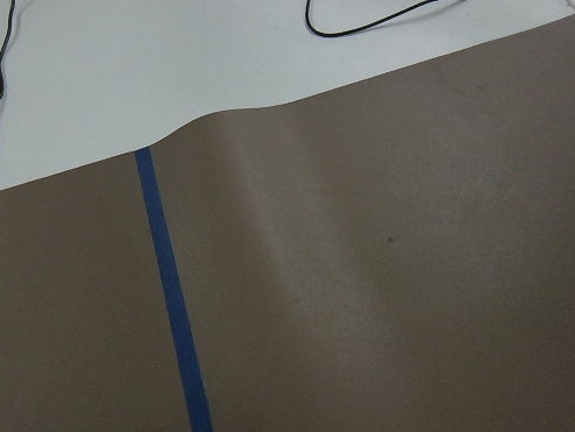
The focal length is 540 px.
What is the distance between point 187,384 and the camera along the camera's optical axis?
0.869 feet

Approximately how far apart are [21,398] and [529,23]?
52.6cm

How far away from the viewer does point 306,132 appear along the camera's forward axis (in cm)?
34.2

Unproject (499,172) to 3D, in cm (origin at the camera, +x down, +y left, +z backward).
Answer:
(-2.4, -12.0, -31.4)

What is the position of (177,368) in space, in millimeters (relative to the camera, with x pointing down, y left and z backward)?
(77, 55, -270)

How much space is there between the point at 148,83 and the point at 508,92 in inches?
13.23

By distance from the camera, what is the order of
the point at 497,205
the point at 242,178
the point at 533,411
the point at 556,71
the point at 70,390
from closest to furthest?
the point at 533,411, the point at 70,390, the point at 497,205, the point at 242,178, the point at 556,71

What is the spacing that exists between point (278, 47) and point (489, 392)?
39.6 cm

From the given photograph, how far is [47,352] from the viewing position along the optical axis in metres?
0.280

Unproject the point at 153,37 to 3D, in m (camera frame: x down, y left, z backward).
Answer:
(-0.187, 0.141, -0.565)

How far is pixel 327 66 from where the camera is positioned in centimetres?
52.1

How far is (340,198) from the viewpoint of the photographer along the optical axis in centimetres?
31.4

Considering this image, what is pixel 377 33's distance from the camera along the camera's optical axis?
539 mm

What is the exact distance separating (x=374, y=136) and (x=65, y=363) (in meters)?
0.218

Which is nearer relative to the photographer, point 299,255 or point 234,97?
point 299,255

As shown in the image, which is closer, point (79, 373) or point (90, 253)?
point (79, 373)

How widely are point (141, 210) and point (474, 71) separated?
0.229 m

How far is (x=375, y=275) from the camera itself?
28.7 cm

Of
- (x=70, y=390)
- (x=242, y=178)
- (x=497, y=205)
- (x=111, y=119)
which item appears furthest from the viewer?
(x=111, y=119)

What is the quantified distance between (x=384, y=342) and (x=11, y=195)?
0.246m

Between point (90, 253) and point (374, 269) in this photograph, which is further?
point (90, 253)

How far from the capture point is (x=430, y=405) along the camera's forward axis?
0.250 metres

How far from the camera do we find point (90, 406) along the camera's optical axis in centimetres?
26.3
